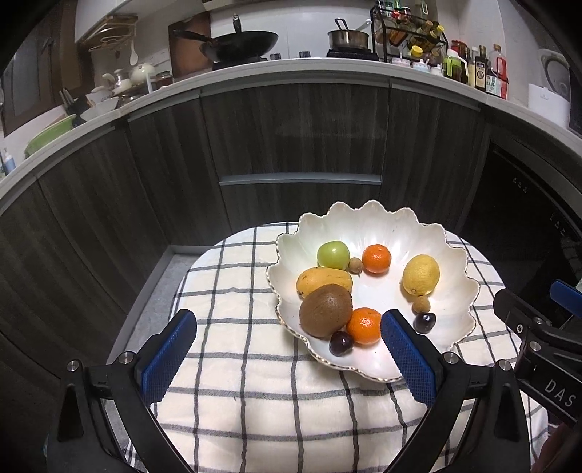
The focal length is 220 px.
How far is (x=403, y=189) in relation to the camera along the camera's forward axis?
0.714m

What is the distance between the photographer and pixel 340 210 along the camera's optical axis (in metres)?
0.361

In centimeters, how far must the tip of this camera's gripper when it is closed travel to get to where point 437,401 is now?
9.8

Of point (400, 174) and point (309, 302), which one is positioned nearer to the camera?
point (309, 302)

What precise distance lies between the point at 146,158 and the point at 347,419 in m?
1.001

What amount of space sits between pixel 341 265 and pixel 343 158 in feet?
1.629

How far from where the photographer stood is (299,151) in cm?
68.3

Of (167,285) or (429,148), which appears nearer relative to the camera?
(429,148)

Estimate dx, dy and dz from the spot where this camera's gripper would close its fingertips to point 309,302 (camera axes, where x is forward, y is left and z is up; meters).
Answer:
(0.109, -0.023, -0.026)

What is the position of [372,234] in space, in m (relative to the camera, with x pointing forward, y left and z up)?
(0.366, -0.145, 0.021)

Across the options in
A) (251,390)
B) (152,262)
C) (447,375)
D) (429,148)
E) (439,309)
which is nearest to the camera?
(447,375)

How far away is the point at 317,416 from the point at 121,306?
88.1 cm

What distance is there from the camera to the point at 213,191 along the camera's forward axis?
814 mm

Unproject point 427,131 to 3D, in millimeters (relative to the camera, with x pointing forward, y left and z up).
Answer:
(553, -450, 375)

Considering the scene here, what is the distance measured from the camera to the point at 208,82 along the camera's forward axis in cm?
51.5

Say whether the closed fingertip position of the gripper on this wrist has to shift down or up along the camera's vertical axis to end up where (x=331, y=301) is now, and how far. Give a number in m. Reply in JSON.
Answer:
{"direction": "down", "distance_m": 0.023}

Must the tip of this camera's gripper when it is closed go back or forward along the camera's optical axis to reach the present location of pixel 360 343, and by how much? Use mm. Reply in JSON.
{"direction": "forward", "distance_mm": 102}

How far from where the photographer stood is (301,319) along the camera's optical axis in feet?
0.795

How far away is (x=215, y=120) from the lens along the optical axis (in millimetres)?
625

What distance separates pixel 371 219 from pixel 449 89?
0.565m

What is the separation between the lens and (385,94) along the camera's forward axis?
0.507m

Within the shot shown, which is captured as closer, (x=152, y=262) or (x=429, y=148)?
(x=429, y=148)

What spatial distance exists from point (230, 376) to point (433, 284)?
0.948 ft

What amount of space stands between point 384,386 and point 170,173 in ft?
3.048

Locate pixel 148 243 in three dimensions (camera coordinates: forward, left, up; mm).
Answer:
(897, 652, 18)

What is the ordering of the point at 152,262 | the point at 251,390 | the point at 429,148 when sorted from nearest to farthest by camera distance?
1. the point at 251,390
2. the point at 429,148
3. the point at 152,262

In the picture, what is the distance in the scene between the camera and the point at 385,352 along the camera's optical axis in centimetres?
23.4
